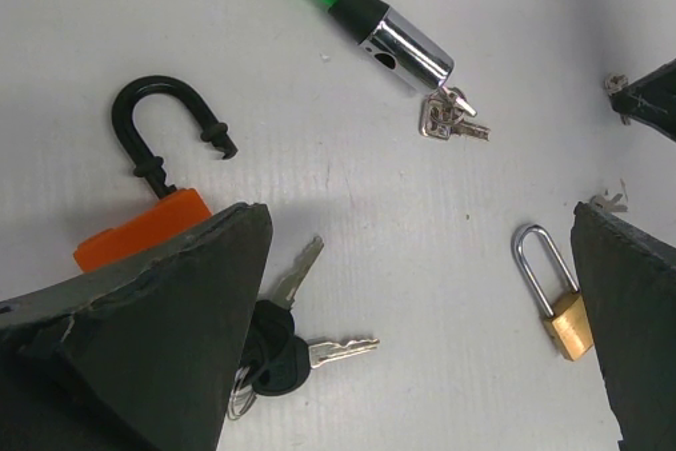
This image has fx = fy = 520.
> How far forward, along the gripper's axis, is the brass padlock at (566,316) from the tips of the jaws (centimeters)?
2.7
> Is the small silver key at (326,352) less than 5 cm from the gripper's fingertips? (Y/N)
N.
> Side offset from my fingertips to the brass padlock at (566,316) (centimeters)? Positive means right.
+7.7
> Is the orange padlock at (180,210) within a radius of 16 cm around the gripper fingertips? (Y/N)
Y.
